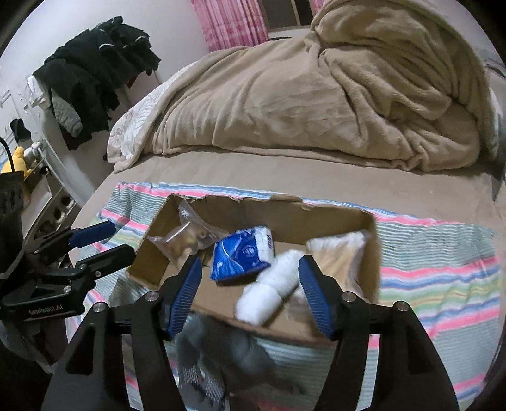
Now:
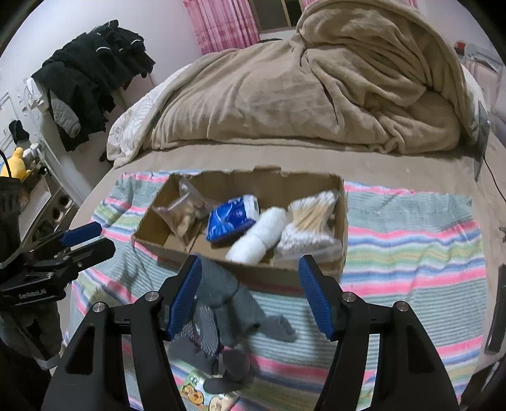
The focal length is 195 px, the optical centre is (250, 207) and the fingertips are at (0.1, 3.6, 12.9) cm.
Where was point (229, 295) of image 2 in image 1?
[239, 357]
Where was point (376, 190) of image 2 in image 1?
[403, 220]
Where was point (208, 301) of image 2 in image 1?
[213, 353]
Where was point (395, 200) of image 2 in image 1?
[421, 232]
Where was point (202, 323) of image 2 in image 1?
[207, 370]
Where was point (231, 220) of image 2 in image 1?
[239, 259]
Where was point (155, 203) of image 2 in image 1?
[151, 232]
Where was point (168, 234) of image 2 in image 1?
[166, 265]
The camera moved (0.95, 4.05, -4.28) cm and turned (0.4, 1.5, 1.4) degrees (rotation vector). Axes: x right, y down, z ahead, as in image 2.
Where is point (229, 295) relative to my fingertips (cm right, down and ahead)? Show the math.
In image 1: (239, 357)
Lens distortion: too large to triangulate
Depth: about 16.0 cm
Right of the camera: about -1.8 cm
Down from the camera: about 7.9 cm
Offset = (right, down, depth) - fingertips = (-1.8, 7.9, 16.0) - (0.1, 3.6, 12.9) = (-1.9, 4.3, 3.1) cm
Would closing now pinch that exact spot? no
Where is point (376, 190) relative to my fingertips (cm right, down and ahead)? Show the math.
In image 1: (403, 220)
Lens distortion: too large to triangulate
Depth: about 25.4 cm
Right of the camera: about 19.5 cm
Down from the camera: about -2.6 cm
Offset = (right, down, depth) - fingertips = (19.5, -2.6, 25.4) - (0.1, 3.6, 12.9) = (19.4, -6.2, 12.5) cm
Would closing now pinch that exact spot? no
